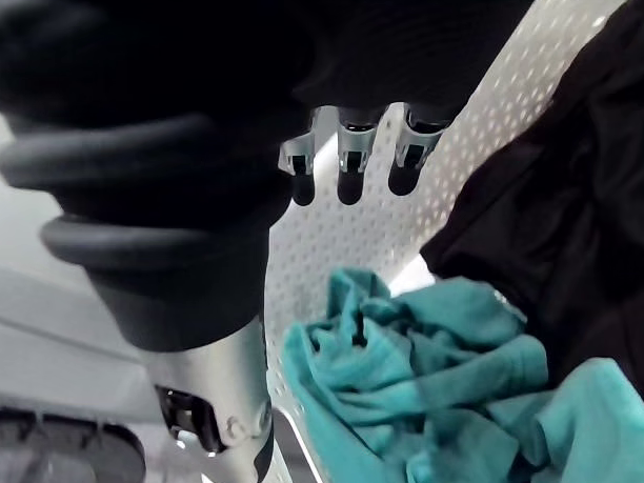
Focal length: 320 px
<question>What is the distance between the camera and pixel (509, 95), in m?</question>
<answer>0.245m.</answer>
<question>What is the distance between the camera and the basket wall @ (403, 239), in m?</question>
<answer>0.268m.</answer>
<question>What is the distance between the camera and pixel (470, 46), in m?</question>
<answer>0.065m.</answer>
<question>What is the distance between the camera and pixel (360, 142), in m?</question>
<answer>0.152m.</answer>
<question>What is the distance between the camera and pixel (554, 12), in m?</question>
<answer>0.231m.</answer>
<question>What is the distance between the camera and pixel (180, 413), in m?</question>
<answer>0.065m.</answer>
